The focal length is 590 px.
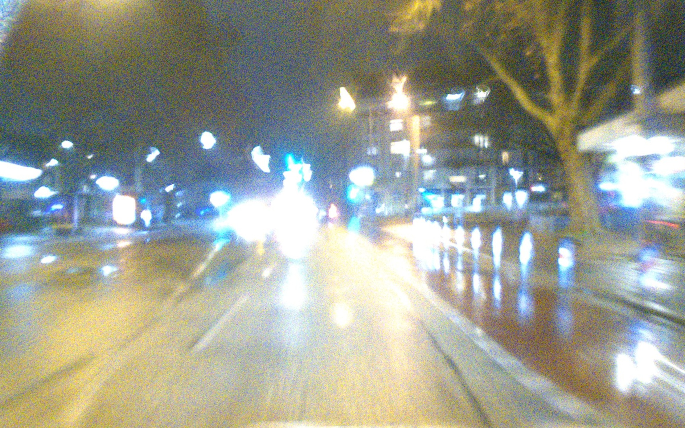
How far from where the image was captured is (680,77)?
15.6 m

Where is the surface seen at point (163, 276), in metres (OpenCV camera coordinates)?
(-3.56, 1.18, 11.69)

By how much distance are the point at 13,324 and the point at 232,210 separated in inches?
2366

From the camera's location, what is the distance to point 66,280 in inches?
443

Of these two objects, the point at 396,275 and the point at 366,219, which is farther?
the point at 366,219

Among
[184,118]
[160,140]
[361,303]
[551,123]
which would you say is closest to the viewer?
[361,303]

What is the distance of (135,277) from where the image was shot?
38.4ft

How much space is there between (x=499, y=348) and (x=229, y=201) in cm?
6240

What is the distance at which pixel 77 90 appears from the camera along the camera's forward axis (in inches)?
1415

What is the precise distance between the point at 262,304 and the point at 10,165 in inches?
1075

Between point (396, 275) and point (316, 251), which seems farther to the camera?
point (316, 251)

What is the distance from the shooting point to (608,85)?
20.1 m

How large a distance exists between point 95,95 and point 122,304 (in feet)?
120

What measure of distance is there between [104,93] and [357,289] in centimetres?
3691

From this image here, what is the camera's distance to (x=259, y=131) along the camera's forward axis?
64.3 metres

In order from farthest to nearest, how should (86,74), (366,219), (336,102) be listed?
(366,219) > (86,74) > (336,102)

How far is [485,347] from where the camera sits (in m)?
6.06

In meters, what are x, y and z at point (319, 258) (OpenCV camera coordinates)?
(-0.59, 1.10, 15.21)

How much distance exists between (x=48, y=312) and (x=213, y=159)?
195 feet

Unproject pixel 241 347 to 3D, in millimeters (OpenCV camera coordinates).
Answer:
(-1057, 1336, 6150)

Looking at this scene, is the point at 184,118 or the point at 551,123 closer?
the point at 551,123

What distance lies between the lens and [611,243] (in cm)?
913

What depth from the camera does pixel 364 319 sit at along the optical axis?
24.0ft
